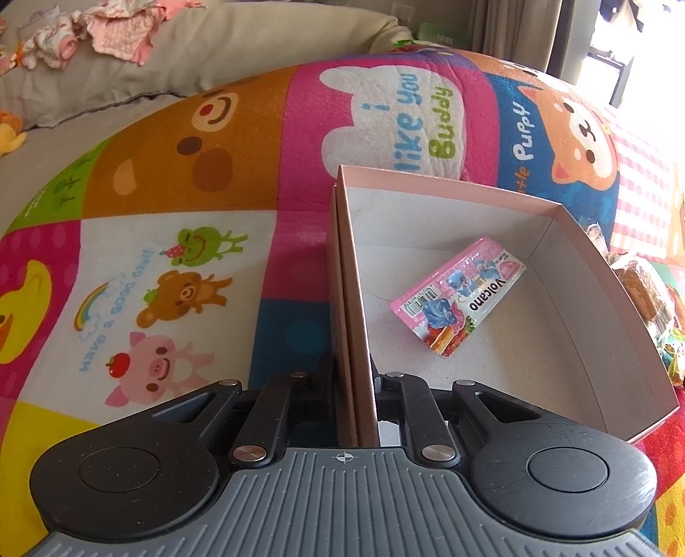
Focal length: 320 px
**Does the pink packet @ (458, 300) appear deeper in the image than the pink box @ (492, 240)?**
No

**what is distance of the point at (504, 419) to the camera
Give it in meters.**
Roughly 0.077 meters

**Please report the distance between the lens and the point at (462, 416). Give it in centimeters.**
Roughly 8.0 centimeters

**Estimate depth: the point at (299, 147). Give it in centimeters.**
Roughly 24.5 centimeters

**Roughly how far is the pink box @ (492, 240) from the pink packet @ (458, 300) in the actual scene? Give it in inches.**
Roughly 2.7 inches

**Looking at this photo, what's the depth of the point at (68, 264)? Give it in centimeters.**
Roughly 22.5 centimeters

